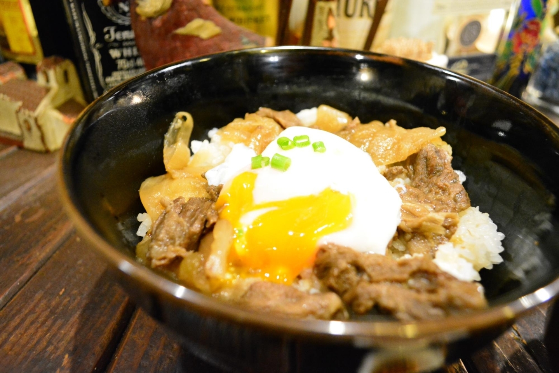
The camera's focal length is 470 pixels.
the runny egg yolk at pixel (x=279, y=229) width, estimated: 36 mm
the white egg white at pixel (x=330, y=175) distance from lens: 161 mm
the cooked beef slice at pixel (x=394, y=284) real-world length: 48 mm
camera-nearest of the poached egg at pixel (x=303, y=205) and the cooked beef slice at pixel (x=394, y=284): the cooked beef slice
